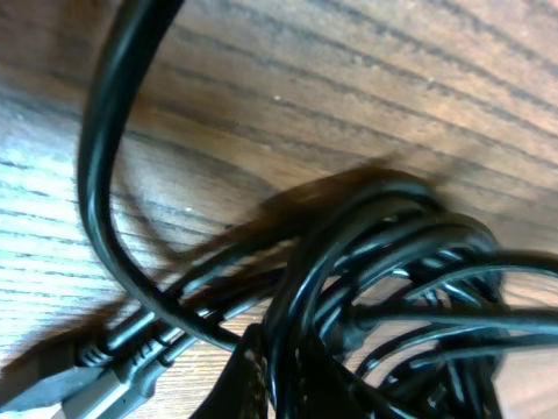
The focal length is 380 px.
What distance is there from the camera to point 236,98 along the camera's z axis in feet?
0.22

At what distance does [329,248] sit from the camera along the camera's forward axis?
3.55 inches

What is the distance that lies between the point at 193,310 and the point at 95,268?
0.03 metres

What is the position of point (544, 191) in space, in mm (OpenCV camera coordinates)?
(88, -6, 122)

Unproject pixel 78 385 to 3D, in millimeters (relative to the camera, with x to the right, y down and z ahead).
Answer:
(-56, 49, 106)

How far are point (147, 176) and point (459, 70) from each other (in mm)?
67

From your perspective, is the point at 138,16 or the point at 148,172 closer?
the point at 138,16

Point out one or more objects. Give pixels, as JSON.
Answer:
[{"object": "cables", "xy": [380, 279]}]

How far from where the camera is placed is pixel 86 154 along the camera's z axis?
64 mm

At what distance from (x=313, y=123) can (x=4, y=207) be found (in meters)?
0.06

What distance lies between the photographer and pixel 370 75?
71mm

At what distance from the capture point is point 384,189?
0.304ft

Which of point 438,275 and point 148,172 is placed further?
point 438,275

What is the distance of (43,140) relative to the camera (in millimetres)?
63

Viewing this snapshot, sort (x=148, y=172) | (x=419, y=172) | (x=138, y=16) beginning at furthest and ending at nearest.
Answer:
(x=419, y=172) > (x=148, y=172) > (x=138, y=16)

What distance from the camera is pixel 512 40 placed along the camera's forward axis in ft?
0.24

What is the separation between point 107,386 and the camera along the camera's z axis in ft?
0.35

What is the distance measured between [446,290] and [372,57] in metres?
0.08
